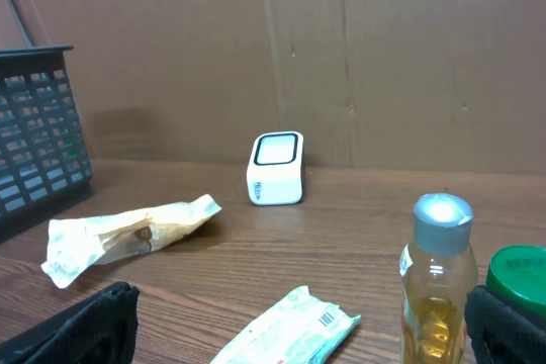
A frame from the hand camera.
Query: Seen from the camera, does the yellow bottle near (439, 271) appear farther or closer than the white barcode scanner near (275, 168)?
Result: closer
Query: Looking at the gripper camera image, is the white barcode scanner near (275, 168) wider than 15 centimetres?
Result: No.
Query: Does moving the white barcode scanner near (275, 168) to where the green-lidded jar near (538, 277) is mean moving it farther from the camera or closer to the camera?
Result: closer
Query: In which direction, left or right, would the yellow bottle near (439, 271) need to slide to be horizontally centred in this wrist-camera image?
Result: left
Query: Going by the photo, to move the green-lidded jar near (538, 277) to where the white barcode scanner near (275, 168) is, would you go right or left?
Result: left
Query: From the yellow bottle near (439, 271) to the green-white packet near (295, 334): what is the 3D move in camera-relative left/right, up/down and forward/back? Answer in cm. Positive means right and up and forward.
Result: [-8.3, -8.2, 10.1]
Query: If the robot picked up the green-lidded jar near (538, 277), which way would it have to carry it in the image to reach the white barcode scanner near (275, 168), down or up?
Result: up
